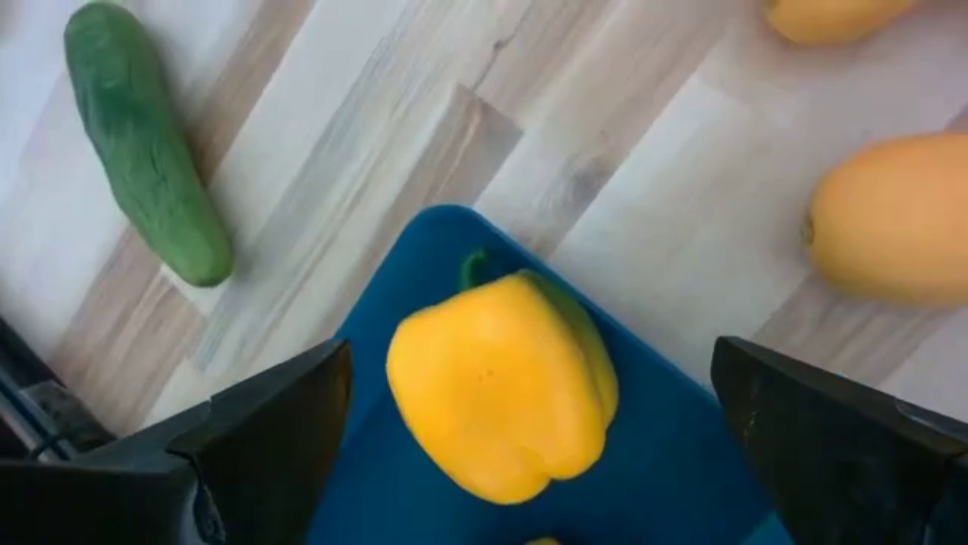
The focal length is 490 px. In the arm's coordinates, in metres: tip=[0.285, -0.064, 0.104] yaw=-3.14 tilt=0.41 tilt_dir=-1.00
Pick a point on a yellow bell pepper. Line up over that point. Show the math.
Yellow bell pepper: at (507, 380)
Where the gripper would land: (556, 335)
Error right in the picture ≈ -0.015 m
Error up in the picture ≈ -0.014 m
Picture right, in the arm's axes = (cos(yaw), sin(yaw)) = (cos(-3.14), sin(-3.14)) = (-1.000, -0.002)
Picture up, in the arm's axes = (-sin(yaw), cos(yaw)) = (0.002, -1.000)
Move = error right × picture right + error up × picture up = -0.015 × (-1.000, -0.002) + (-0.014) × (0.002, -1.000) = (0.015, 0.014) m
New position = tip + move = (0.285, -0.064) + (0.015, 0.014) = (0.300, -0.050) m
Distance to move = √(0.015² + 0.014²) = 0.021 m
Lined up before moving (within 0.02 m)? 0.021 ≥ 0.02, so no
